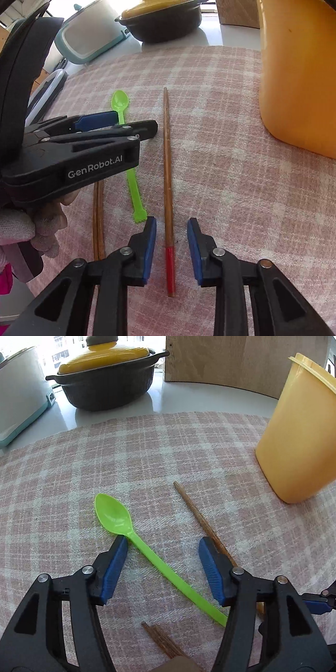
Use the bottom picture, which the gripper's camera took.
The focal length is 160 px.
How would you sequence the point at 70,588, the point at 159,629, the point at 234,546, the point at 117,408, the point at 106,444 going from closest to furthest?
1. the point at 70,588
2. the point at 159,629
3. the point at 234,546
4. the point at 106,444
5. the point at 117,408

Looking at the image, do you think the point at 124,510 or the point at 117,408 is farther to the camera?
the point at 117,408

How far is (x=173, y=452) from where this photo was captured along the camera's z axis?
0.541 feet

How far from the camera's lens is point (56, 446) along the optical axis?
0.161 meters

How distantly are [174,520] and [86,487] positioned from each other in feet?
0.294

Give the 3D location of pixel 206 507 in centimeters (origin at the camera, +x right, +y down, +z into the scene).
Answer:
(3.5, 0.3, 14.2)

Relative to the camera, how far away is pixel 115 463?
0.154 meters

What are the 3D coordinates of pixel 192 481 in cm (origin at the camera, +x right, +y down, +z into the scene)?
(2.3, -2.2, 15.2)

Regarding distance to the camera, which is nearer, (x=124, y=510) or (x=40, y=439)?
(x=124, y=510)

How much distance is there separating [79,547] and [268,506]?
188mm

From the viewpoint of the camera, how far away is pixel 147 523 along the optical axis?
0.132 m

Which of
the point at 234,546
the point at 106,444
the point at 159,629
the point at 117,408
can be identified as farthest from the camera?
the point at 117,408

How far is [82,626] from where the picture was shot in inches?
1.58

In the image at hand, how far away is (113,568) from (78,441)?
0.163 meters

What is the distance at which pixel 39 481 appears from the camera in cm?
13.8

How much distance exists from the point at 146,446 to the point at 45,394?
25.4cm

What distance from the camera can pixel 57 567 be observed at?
107 mm

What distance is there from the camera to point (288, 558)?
125 mm

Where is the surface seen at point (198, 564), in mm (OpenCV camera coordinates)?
(25, 49, 120)

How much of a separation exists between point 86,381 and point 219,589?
0.239 meters

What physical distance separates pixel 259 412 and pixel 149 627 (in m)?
0.367

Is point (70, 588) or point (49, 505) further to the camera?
point (49, 505)

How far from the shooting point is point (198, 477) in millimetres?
154
